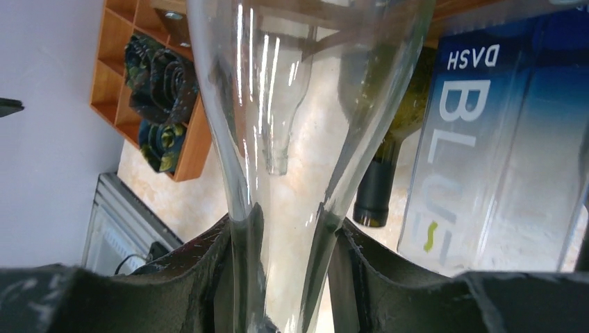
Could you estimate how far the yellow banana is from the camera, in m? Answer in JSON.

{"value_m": null}

Need depth of the surface at [436, 108] from the camera. Use m. Answer in JSON.

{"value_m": 0.162}

